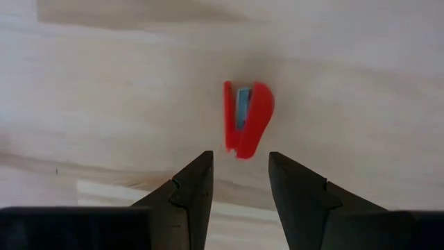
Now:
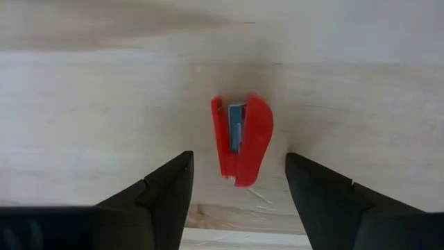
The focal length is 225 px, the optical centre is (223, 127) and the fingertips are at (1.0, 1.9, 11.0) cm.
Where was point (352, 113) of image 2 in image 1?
[340, 106]
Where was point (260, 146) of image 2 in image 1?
[260, 127]
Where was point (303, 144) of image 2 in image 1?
[296, 128]
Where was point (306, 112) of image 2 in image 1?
[302, 101]
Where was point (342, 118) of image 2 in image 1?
[331, 109]
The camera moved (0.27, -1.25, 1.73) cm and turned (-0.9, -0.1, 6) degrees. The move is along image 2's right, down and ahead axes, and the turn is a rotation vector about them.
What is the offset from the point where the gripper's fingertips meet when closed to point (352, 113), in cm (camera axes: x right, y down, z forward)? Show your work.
In image 1: (340, 106)
Lens distortion: small
Corrected for the turn = (340, 106) rotated by (0.9, 0.1, -6) degrees = (338, 90)
Parallax in y = 90 - 113 = -23 px
Pixels from centre = 90 - 127 = -37 px
Depth = (focal length * move down - pixels from centre * move ahead) / parallax = (225 * (-1.25) - (-37) * 1.73) / (-23) = (-281.25 - (-64.01)) / (-23) = -217.24 / (-23) = 9.4 cm
Right of the camera = (x - centre x) * depth / focal length = (352 - 223) * 9.4 / 225 = 5.4 cm
Down from the camera = (y - centre y) * depth / focal length = (113 - 127) * 9.4 / 225 = -0.6 cm
From the fingertips = (right, down, depth) - fingertips = (5.4, -0.6, 9.4) - (1.0, 1.9, 11.0) = (4.4, -2.5, -1.6) cm
Would closing now pinch that exact spot? no
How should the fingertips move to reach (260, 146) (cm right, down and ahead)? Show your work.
In image 1: (260, 127)
Lens distortion: small
Corrected for the turn = (260, 127) rotated by (0.9, 0.1, -6) degrees = (260, 120)
Parallax in y = 120 - 146 = -26 px
Pixels from centre = 120 - 127 = -7 px
Depth = (focal length * move down - pixels from centre * move ahead) / parallax = (225 * (-1.25) - (-7) * 1.73) / (-26) = (-281.25 - (-12.11)) / (-26) = -269.14 / (-26) = 10.4 cm
Right of the camera = (x - centre x) * depth / focal length = (260 - 223) * 10.4 / 225 = 1.7 cm
Down from the camera = (y - centre y) * depth / focal length = (146 - 127) * 10.4 / 225 = 0.9 cm
From the fingertips = (right, down, depth) - fingertips = (1.7, 0.9, 10.4) - (1.0, 1.9, 11.0) = (0.7, -1.0, -0.6) cm
Would closing now pinch that exact spot? maybe
